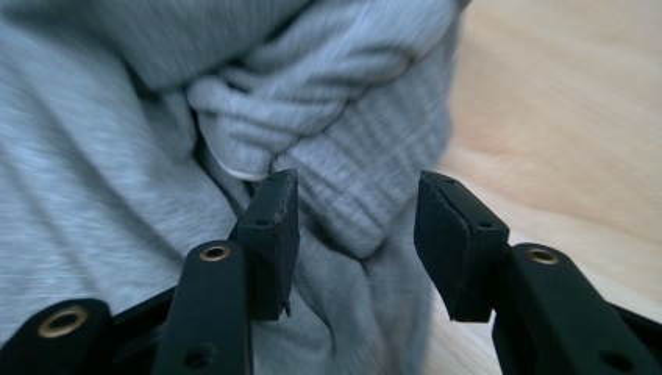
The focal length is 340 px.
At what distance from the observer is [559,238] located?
127 millimetres

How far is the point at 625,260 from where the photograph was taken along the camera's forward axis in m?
0.123

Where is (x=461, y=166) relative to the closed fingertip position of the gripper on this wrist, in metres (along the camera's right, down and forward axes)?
(0.046, -0.015, 0.029)

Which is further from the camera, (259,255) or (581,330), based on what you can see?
(259,255)

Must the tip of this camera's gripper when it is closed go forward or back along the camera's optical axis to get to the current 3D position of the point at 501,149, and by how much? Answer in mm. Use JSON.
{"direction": "forward", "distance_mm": 33}

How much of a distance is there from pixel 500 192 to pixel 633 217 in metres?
0.050

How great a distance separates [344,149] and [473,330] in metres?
0.074

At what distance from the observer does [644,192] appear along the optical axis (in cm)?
13.5

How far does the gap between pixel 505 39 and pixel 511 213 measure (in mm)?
100

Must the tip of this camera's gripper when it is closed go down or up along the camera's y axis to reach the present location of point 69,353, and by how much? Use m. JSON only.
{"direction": "down", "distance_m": 0.016}

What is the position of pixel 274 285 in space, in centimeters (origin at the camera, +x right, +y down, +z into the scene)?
(-1.1, 2.0, 6.8)

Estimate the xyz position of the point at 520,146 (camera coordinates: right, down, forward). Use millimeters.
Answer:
(82, -18, 146)

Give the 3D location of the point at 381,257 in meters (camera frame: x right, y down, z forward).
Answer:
(0.015, 0.021, 0.102)

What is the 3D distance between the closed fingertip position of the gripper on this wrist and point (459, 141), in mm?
65

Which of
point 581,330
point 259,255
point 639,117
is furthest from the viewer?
point 639,117

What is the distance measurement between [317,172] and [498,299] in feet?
0.194

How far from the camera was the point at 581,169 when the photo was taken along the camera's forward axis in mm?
140

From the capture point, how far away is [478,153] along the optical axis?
144 millimetres

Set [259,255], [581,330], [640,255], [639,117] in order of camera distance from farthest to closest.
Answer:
1. [639,117]
2. [640,255]
3. [259,255]
4. [581,330]

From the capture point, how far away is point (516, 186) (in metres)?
0.137

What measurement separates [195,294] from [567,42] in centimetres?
21.0

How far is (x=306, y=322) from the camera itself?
9.3 cm

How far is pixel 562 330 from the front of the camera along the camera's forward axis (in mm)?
47

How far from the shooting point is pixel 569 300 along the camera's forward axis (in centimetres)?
5.3

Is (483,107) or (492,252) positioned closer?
(492,252)

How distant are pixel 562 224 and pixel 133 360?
143mm

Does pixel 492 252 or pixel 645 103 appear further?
pixel 645 103
